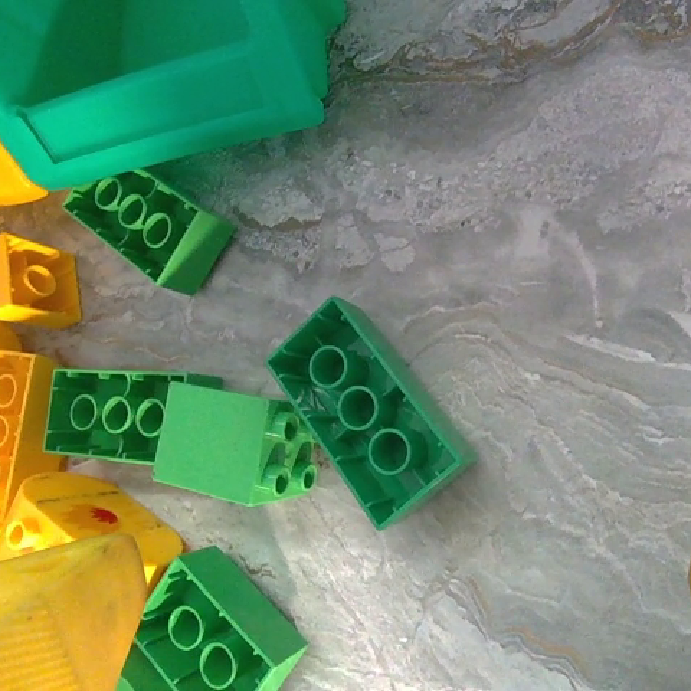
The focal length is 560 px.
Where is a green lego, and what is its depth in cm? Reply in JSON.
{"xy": [392, 445], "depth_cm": 16.7}
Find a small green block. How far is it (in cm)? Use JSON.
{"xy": [104, 411], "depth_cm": 20.0}
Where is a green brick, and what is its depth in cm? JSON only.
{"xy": [210, 632], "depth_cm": 17.6}
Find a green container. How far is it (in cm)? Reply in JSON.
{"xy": [91, 89], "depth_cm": 18.9}
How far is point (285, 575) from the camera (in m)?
0.190
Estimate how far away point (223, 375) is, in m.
0.210
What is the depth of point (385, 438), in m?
0.164
